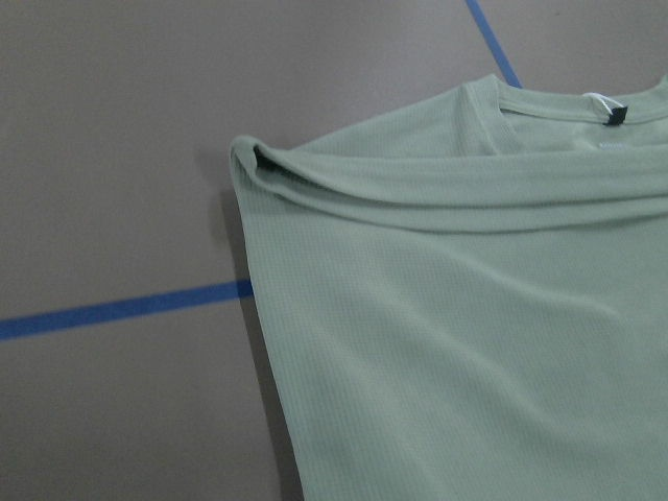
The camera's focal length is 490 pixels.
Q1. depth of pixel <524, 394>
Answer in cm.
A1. 24.4 cm

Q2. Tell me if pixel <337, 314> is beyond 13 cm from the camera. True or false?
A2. true

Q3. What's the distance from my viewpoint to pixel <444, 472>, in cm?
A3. 22.0 cm

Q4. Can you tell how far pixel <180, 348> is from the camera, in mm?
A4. 227 mm

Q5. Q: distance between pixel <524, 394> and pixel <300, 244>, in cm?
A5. 13.7 cm

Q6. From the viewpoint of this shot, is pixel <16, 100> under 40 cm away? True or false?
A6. true

